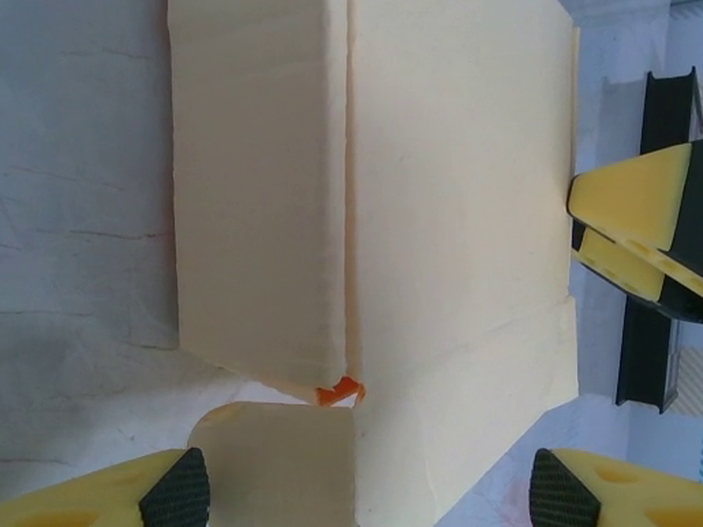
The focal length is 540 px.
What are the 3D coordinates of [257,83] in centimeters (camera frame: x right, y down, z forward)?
(-1.6, -3.0, 9.2)

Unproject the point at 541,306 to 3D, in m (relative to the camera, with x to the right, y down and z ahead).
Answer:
(0.062, 0.014, 0.172)

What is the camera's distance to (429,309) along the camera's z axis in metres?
0.111

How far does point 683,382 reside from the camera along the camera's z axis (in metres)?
0.673

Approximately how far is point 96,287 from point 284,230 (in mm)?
39

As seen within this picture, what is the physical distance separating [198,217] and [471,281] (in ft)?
0.214

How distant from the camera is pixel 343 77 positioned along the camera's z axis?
87 mm

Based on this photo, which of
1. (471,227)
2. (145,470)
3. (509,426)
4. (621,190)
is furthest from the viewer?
(621,190)

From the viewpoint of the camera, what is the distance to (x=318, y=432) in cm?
9.2

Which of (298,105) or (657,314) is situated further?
(657,314)

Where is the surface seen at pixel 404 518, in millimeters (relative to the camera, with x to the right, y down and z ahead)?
(10, 50, 103)

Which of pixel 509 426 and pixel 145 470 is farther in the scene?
pixel 509 426

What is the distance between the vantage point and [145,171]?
0.352 ft

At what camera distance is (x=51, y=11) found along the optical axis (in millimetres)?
92

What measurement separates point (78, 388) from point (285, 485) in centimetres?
4.2

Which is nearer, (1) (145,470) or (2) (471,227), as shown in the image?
(1) (145,470)

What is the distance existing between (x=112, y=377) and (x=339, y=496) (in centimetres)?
5.0

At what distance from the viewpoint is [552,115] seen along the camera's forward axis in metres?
0.176

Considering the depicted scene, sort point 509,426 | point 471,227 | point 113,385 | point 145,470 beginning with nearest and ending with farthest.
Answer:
point 145,470 < point 113,385 < point 471,227 < point 509,426

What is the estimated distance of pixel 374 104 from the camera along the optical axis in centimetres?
9.3

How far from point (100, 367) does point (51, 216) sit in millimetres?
30

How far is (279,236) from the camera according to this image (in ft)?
0.300

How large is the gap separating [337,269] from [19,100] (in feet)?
0.193
